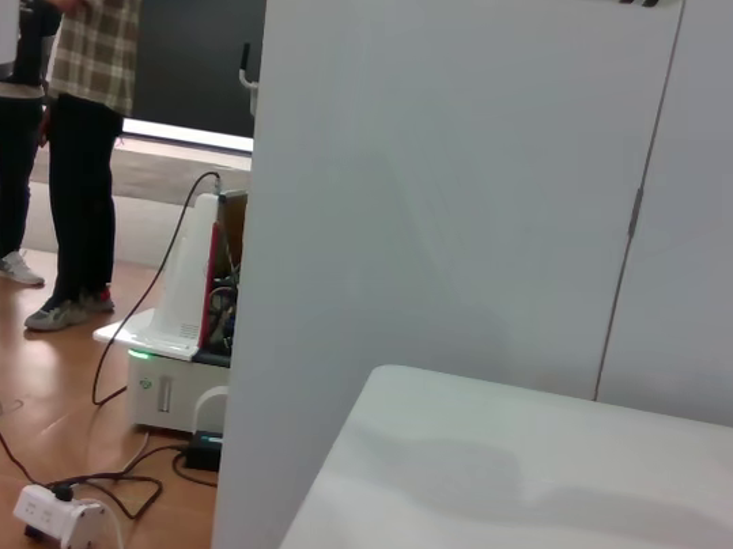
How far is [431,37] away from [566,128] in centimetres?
14.2

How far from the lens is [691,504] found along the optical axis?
0.571 meters

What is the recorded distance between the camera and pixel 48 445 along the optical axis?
202.5cm

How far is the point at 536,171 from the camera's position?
72.9cm

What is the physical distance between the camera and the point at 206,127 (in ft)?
16.125

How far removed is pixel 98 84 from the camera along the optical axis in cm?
256.7

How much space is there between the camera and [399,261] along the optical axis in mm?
780

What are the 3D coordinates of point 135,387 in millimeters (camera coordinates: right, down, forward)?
(-589, 290, 2126)

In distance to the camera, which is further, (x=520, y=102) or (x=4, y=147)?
(x=4, y=147)

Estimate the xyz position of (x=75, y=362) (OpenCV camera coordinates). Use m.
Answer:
(-0.876, 0.265, 2.525)

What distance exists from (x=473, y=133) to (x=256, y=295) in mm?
272

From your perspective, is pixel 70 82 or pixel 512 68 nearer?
pixel 512 68

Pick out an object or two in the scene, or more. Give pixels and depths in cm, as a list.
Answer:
- white partition (437, 188): 75.5 cm

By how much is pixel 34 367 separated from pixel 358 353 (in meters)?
1.895

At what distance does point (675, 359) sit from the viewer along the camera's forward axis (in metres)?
0.738

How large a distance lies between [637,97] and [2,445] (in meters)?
1.768

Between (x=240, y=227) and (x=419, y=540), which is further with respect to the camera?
(x=240, y=227)

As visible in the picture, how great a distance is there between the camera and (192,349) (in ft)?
6.902
